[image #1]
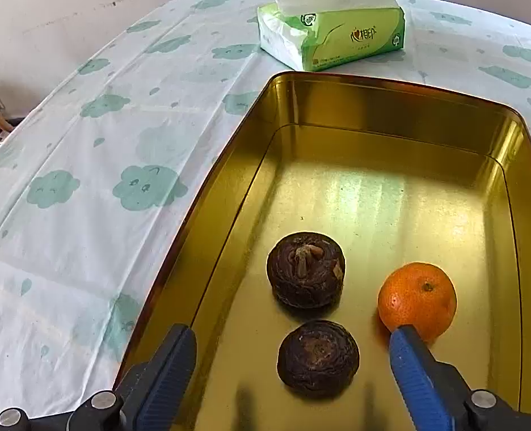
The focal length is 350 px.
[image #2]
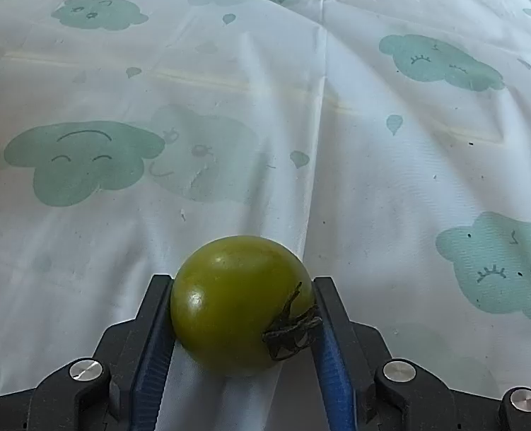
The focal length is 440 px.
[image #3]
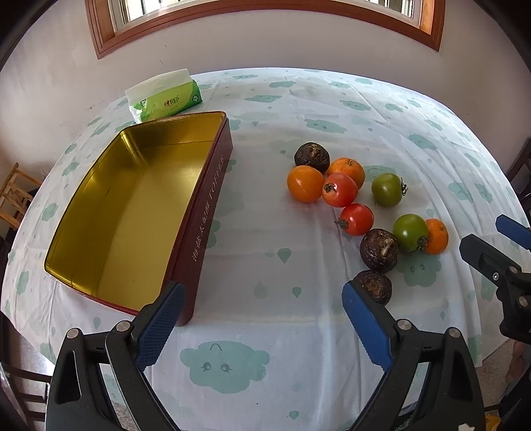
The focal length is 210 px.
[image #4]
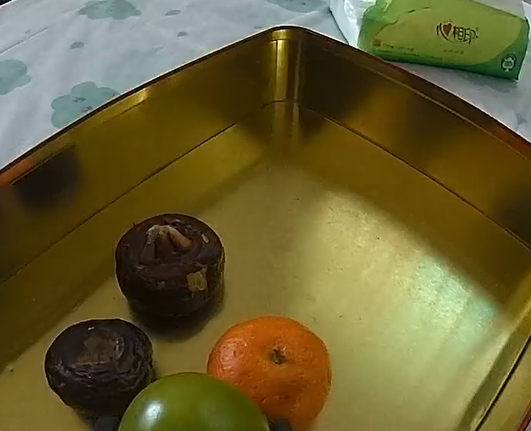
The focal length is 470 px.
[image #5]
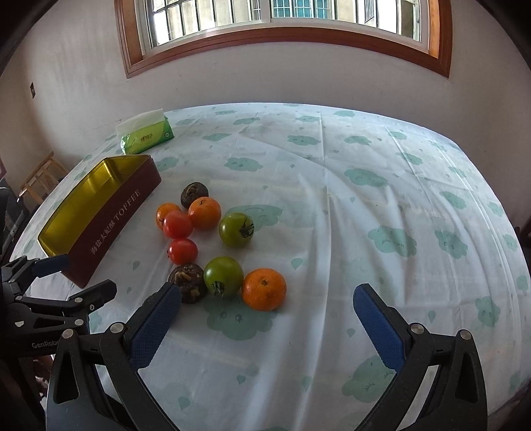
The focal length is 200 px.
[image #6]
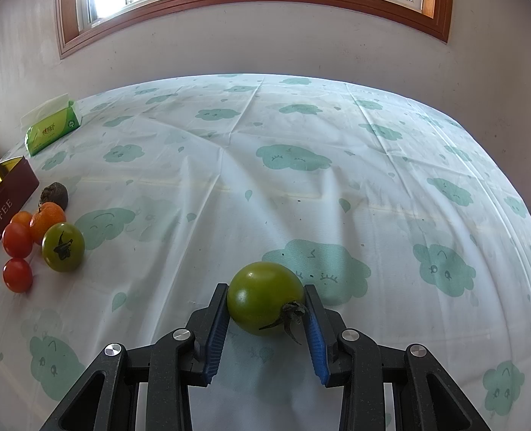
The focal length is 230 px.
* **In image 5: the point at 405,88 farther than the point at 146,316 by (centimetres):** 46.5
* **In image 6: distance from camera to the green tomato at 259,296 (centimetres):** 9.6
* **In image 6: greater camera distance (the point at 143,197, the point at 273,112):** point at 273,112
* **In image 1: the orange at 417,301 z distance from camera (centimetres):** 14.0
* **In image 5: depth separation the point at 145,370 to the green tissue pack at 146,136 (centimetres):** 26.7
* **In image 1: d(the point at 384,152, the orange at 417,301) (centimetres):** 13.1
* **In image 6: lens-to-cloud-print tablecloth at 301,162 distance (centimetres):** 21.5
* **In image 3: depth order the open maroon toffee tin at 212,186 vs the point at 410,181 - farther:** point at 410,181
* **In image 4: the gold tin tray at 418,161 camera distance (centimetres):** 22.6
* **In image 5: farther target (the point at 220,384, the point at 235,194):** point at 235,194
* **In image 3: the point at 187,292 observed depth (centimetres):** 13.6
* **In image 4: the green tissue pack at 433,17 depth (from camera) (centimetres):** 28.5
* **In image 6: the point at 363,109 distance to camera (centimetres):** 34.7
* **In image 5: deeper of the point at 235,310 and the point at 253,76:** point at 253,76
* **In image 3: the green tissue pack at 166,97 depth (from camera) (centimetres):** 30.5
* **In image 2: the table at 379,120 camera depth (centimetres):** 17.7
